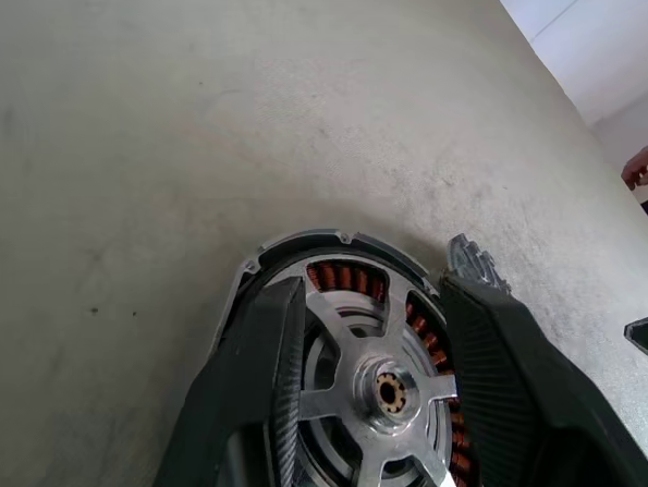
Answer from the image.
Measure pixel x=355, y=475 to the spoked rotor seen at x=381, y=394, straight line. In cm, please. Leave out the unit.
2.0

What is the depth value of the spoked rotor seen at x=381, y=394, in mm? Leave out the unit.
109

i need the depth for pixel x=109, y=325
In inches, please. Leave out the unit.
4.1

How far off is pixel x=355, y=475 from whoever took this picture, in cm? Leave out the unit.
10.1

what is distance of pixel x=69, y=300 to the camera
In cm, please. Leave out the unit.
10.2

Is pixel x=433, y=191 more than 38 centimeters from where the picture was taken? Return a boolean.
False

